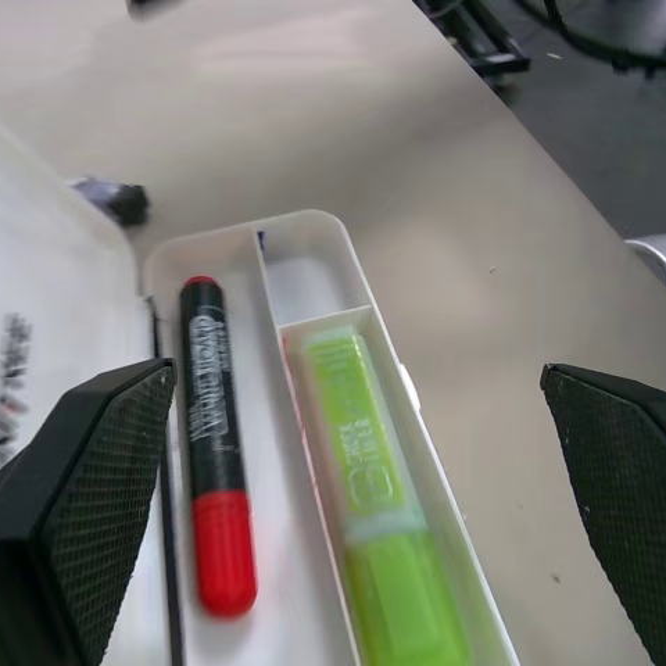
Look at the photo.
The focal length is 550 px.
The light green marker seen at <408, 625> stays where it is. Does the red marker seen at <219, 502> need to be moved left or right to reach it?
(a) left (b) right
(b) right
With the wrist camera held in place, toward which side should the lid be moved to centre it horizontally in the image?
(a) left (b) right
(b) right
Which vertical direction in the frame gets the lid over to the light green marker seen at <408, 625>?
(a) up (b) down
(b) down
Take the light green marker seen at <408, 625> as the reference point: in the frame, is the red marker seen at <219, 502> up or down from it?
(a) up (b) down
(a) up
